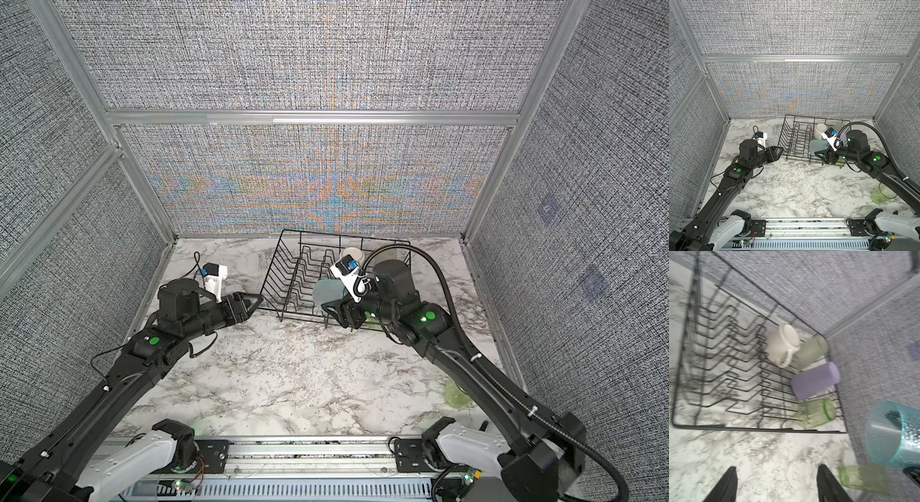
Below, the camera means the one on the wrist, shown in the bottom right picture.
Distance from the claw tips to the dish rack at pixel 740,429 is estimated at 5.4 inches.
